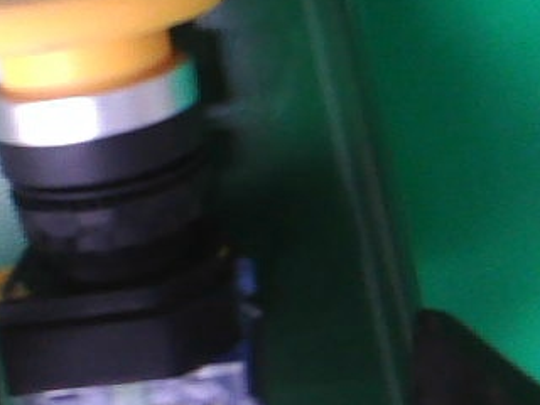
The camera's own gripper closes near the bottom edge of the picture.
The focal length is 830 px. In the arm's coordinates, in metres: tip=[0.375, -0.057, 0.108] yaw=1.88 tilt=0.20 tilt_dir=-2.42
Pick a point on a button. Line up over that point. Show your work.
Button: at (102, 264)
Spot straight below the gripper: (218, 383)
Offset right in the picture: about -0.015 m
Offset up in the picture: about 0.018 m
Picture right, in the arm's axes = (cos(yaw), sin(yaw)) = (cos(1.88), sin(1.88)) = (-0.304, 0.953)
Picture up, in the arm's axes = (-sin(yaw), cos(yaw)) = (-0.953, -0.304)
Move = offset right * picture right + offset up * picture up = -0.015 * (-0.304, 0.953) + 0.018 * (-0.953, -0.304) = (-0.013, -0.020) m
Target = tip + move = (0.375, -0.057) + (-0.013, -0.020) = (0.362, -0.077) m
Length of the move = sqrt((-0.013)^2 + (-0.020)^2) = 0.024 m
Lined up already (within 0.02 m)? 0.024 >= 0.02, so no
